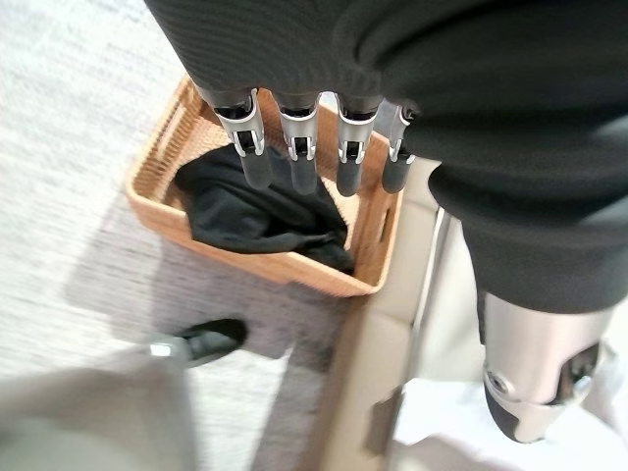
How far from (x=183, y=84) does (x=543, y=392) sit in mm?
541

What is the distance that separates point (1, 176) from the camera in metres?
0.518

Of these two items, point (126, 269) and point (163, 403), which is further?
point (126, 269)

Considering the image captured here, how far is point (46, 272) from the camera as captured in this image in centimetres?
51.5

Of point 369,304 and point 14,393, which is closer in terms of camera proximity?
point 14,393

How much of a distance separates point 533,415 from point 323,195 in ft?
1.381

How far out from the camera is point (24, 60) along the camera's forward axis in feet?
1.864

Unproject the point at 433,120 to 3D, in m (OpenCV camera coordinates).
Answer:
(0.022, -0.027, 0.062)

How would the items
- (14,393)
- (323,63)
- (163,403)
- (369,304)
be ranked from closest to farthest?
(323,63) → (14,393) → (163,403) → (369,304)

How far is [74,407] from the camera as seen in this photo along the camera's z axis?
12.1 centimetres

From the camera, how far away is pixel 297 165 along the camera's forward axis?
17.0cm

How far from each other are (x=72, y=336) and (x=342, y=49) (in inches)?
24.94

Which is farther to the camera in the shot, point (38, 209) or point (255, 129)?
point (38, 209)

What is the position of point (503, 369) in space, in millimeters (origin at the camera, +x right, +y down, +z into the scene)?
(48, 31, 82)

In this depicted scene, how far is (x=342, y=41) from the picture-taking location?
64 millimetres

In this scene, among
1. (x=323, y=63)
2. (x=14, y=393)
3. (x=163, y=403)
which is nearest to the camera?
(x=323, y=63)

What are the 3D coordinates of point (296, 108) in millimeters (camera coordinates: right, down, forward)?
(-11, -62, 132)

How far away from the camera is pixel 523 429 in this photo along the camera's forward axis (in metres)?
0.087

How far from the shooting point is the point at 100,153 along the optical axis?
0.584 m

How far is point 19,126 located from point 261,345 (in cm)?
59.2

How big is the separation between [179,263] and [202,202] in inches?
9.68

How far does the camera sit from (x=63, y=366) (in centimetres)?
49.7

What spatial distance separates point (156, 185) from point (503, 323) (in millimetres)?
514
